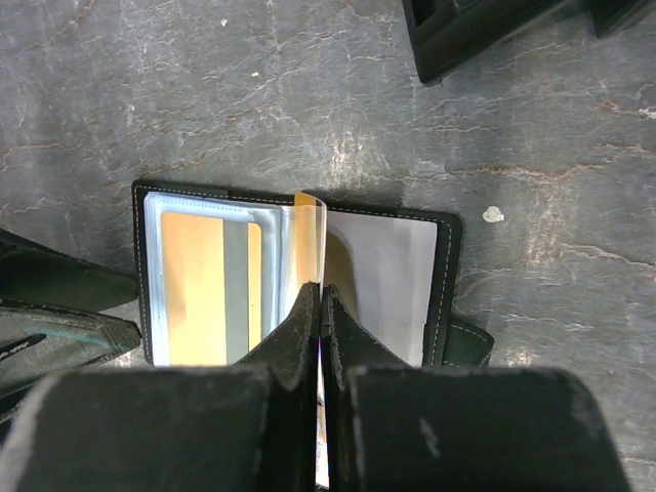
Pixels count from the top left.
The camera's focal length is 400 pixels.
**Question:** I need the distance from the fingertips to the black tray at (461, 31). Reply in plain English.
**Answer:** The black tray at (461, 31) is 9.4 cm away.

